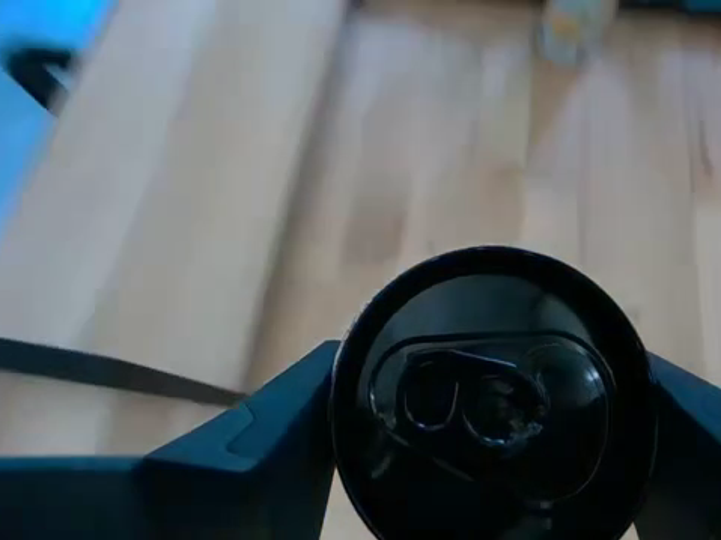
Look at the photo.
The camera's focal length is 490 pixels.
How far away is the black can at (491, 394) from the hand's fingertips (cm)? 2.9
